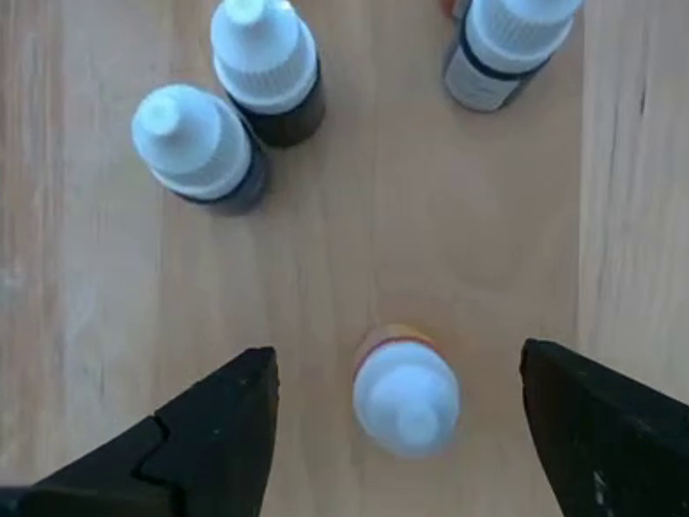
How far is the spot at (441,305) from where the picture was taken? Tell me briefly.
The spot at (441,305) appears at a camera distance of 13.0 cm.
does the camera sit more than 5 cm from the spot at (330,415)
Yes
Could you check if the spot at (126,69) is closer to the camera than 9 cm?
No
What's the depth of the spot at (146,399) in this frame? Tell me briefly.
The depth of the spot at (146,399) is 12.9 cm.
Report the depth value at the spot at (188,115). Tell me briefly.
The spot at (188,115) has a depth from the camera of 8.7 cm.
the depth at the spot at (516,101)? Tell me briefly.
From the lens, the spot at (516,101) is about 13.1 cm away.
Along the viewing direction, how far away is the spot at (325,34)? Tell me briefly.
The spot at (325,34) lies at roughly 13.1 cm from the camera.
